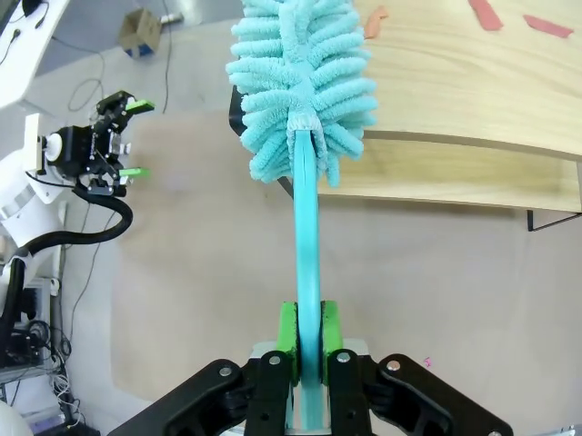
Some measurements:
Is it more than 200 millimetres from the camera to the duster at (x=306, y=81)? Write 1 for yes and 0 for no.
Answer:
0
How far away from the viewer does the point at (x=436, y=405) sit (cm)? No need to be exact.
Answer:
8 centimetres.
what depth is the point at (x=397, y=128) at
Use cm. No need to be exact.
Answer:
20 centimetres.
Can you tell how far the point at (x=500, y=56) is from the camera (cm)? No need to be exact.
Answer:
19 centimetres.
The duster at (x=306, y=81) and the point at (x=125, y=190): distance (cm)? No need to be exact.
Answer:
37 centimetres.
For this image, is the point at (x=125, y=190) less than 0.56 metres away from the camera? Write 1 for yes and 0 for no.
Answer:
1
